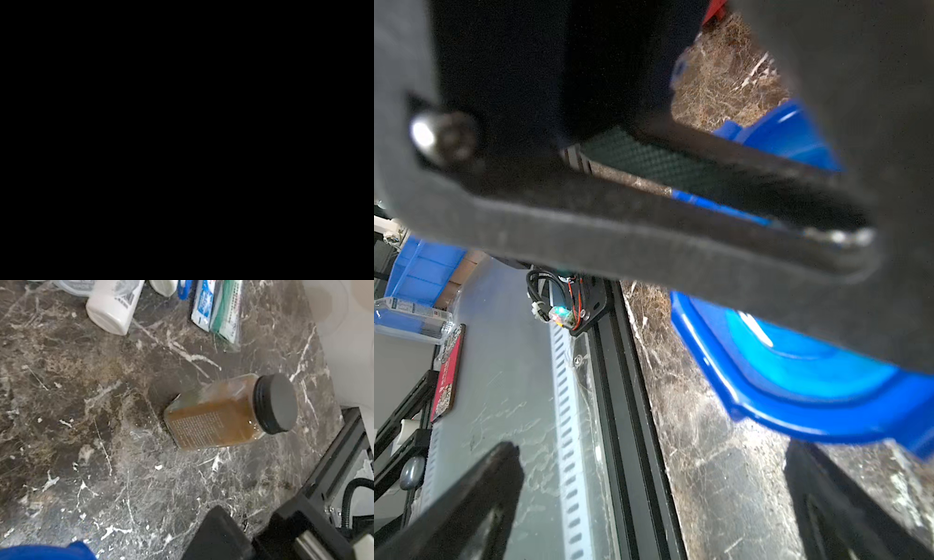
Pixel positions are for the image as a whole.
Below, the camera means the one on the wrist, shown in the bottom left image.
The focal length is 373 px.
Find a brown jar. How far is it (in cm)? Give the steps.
Location: (220, 418)
Edge pixels: (166, 428), (296, 396)
Span in pixels = √((296 − 166)² + (428 − 396)²) = 134 px
Physical span ≈ 11.1 cm
Depth = focal length × physical span / span in pixels = 373 × 11.1 / 134 = 30.9 cm
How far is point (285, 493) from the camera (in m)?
0.467
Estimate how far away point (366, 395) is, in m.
0.637
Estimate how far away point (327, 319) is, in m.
0.628
